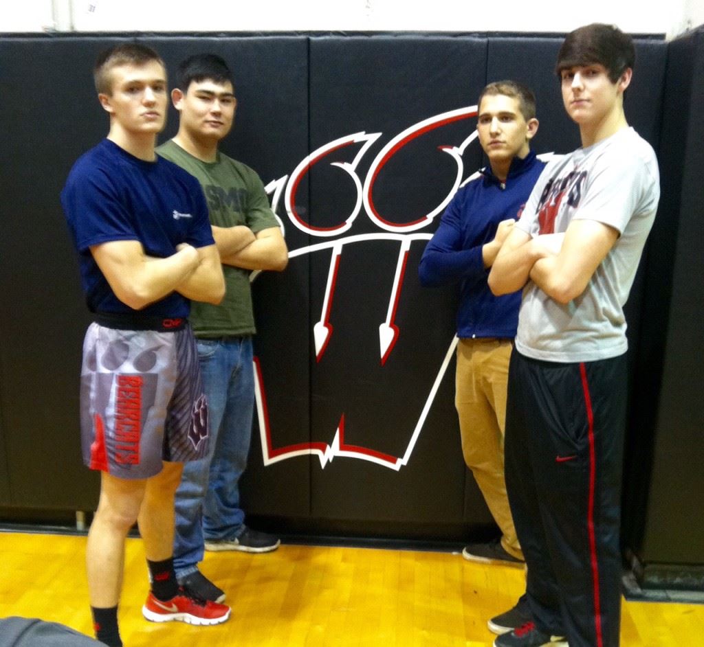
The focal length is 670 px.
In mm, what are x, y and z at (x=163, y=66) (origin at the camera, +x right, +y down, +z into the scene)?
(-495, -673, 1758)

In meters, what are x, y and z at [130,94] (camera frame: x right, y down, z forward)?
(-0.56, -0.58, 1.71)

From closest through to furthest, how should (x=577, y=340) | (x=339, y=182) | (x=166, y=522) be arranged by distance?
(x=577, y=340) < (x=166, y=522) < (x=339, y=182)

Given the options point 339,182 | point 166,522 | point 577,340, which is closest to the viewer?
point 577,340

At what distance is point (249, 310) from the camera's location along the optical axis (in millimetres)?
2402

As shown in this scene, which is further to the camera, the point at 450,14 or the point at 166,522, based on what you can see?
the point at 450,14

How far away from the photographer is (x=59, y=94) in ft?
7.96

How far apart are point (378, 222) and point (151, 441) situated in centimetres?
115

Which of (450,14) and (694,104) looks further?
(450,14)

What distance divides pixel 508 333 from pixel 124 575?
1.62 m

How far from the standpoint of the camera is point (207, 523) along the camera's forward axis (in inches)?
103

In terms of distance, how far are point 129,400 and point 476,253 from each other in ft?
3.74

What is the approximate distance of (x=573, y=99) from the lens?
161 cm

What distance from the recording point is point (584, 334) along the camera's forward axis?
1642 millimetres

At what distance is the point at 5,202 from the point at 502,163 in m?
1.82

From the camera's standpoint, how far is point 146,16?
8.48 feet

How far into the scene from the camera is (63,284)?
8.36ft

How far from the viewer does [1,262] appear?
2.55 meters

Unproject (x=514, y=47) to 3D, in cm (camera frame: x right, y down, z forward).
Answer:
(56, -94, 229)

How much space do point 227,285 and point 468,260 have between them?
2.71ft

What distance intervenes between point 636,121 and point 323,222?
1.15 meters

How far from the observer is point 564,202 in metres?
1.69

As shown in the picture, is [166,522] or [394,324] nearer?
[166,522]
